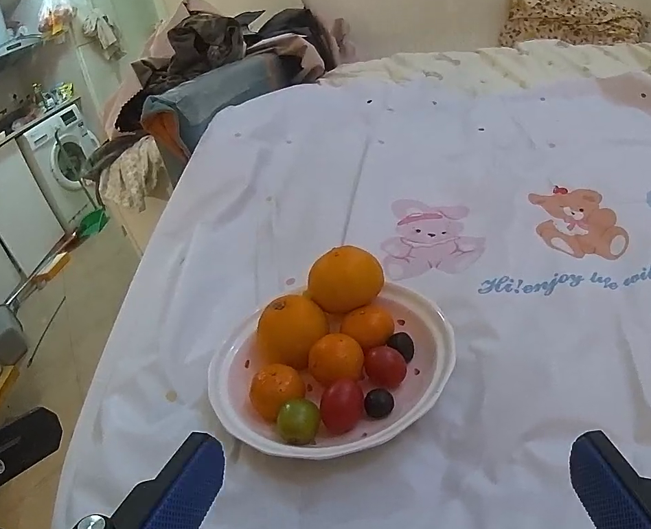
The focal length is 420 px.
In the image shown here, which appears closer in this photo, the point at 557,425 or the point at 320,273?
the point at 557,425

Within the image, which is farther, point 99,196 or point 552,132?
point 99,196

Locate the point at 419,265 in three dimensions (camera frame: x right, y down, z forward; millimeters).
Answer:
(93, 0, 412)

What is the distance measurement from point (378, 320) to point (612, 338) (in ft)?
0.621

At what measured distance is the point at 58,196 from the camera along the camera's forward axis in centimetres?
235.2

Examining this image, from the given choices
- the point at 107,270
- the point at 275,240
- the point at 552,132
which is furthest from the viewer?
the point at 107,270

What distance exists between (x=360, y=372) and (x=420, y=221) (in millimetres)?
228

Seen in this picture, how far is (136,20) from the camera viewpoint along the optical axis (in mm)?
2864

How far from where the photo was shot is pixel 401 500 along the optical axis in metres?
0.229

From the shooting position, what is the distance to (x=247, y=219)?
554mm

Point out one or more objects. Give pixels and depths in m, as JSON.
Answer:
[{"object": "white bowl", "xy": [433, 371], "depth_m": 0.294}, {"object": "white sheet", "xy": [619, 374], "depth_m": 0.243}]

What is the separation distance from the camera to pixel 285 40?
99.0cm

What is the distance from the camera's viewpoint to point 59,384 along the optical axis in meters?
1.270

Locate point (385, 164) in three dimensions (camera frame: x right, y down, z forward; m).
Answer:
(0.083, -0.144, 0.594)

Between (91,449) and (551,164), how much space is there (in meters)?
0.623

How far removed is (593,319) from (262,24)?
159.8cm

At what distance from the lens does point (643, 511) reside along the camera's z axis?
0.054 m

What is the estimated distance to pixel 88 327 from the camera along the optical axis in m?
1.503
